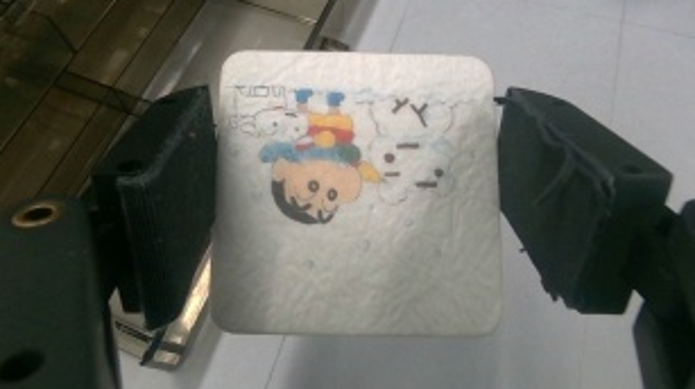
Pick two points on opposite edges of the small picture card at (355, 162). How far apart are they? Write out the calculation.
Actual span: about 5.1 cm
Edge pixels: (355, 55), (355, 333)
Span in pixels = 333 - 55 = 278 px
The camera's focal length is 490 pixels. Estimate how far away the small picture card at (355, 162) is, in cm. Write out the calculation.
Depth = focal length * actual span / span in pixels = 490 * 5.1 / 278 = 9.0 cm
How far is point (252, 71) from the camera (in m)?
0.09
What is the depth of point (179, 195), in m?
0.08
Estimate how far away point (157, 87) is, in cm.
20.8
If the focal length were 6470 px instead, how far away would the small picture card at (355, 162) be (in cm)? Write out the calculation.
Depth = focal length * actual span / span in pixels = 6470 * 5.1 / 278 = 118.7 cm
